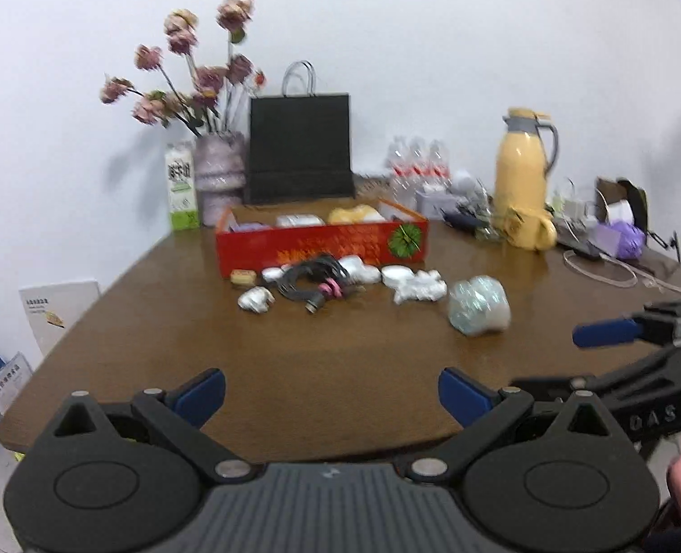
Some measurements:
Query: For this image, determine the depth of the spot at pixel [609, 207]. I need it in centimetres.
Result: 58 cm
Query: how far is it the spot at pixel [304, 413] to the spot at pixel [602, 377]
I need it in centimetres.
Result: 20 cm
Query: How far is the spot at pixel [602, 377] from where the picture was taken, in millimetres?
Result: 112 mm
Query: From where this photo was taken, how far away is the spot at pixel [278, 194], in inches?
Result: 32 in
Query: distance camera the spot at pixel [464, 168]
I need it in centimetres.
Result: 97 cm
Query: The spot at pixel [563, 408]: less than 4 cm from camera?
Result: nope
